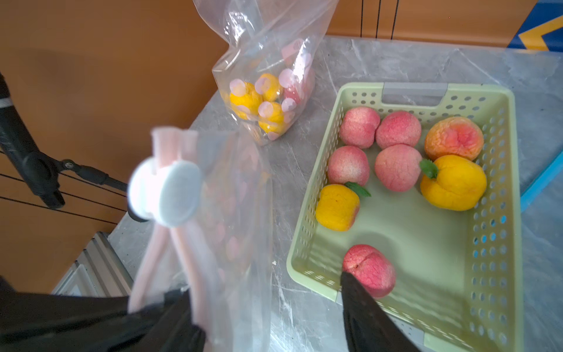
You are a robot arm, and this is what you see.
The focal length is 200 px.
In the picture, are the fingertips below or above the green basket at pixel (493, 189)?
below

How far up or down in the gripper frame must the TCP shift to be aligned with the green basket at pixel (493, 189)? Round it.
down by 0.03 meters

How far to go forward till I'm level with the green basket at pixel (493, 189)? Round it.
0.14 meters

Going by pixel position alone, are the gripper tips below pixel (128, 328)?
no

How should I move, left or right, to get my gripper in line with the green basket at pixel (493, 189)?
right

